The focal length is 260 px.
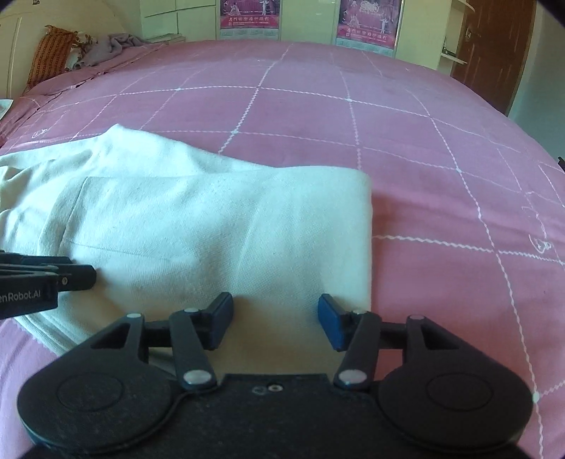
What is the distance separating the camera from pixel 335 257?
172 millimetres

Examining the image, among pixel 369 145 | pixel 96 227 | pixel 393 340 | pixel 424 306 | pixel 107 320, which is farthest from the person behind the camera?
pixel 369 145

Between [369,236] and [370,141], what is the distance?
18.3 cm

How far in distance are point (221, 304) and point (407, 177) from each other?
0.244 meters

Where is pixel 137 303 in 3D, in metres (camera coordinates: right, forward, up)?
(-0.091, 0.151, -0.040)

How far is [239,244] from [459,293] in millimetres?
173

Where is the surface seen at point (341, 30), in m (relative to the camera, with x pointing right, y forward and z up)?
(0.410, 1.247, 1.348)

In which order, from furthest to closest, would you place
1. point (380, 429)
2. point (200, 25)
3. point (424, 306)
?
point (200, 25) → point (424, 306) → point (380, 429)

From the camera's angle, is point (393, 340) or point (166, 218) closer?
point (393, 340)

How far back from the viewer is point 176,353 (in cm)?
6.7

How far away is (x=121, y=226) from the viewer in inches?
7.35

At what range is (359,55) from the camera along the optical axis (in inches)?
31.48

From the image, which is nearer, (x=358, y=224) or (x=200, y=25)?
(x=358, y=224)

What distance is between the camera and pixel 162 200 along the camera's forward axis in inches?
8.20

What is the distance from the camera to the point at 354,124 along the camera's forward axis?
332 millimetres

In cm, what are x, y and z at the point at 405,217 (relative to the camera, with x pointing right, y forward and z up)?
(11.6, 21.9, 2.2)

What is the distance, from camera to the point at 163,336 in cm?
8.7

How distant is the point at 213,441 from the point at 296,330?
4.35 inches

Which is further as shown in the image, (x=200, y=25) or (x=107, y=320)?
(x=200, y=25)

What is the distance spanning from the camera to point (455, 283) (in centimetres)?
17.4

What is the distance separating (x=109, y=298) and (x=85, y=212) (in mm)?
104

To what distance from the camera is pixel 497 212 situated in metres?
0.236

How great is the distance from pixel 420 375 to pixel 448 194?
266 millimetres
